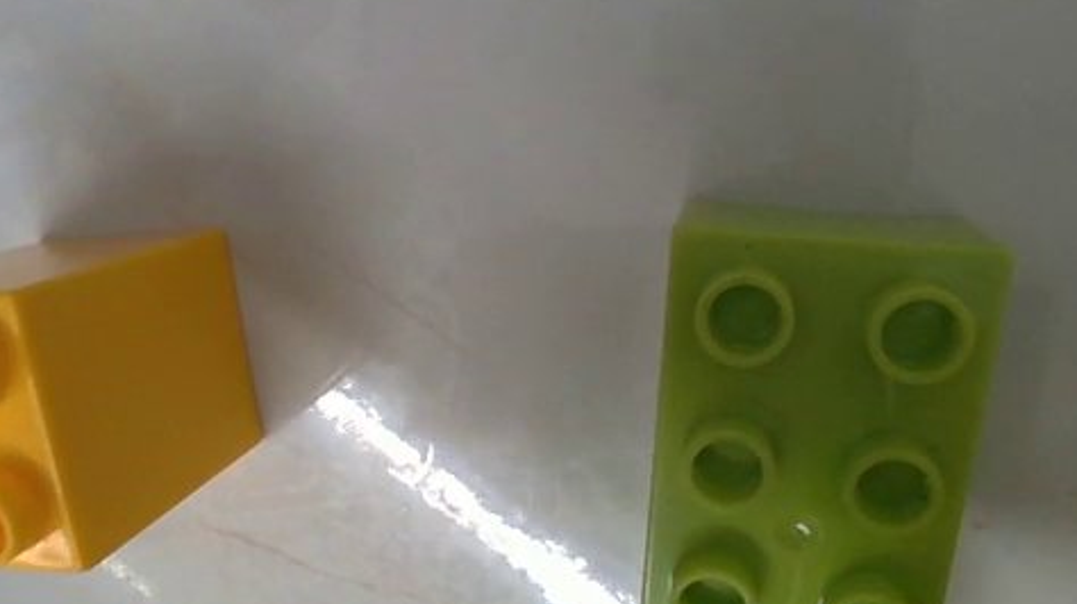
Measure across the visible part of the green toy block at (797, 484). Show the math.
True size: about 3.1 cm
Edges: (654, 457), (960, 516)
Apparent size = sqrt((960 - 654)^2 + (516 - 457)^2) = 312 px
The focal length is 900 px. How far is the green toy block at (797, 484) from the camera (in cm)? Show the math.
Distance = focal length * true size / apparent size = 900 * 3.1 / 312 = 8.9 cm
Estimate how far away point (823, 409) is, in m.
0.089
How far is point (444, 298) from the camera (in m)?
0.116
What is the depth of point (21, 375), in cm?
9.0
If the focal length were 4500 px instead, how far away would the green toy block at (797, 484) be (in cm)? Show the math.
Distance = focal length * true size / apparent size = 4500 * 3.1 / 312 = 44.7 cm
